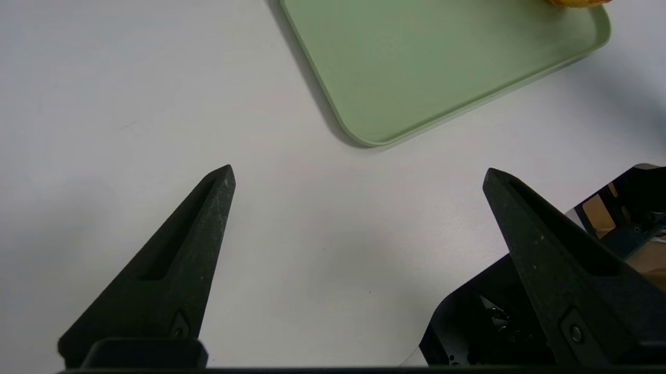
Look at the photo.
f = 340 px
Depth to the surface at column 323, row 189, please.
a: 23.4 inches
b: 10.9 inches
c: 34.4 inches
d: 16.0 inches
b
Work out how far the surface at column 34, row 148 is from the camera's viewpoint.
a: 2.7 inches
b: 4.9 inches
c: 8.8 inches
c
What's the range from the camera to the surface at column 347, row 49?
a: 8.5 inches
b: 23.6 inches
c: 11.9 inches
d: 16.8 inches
c
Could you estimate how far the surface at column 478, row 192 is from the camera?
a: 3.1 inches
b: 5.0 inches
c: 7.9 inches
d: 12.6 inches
d
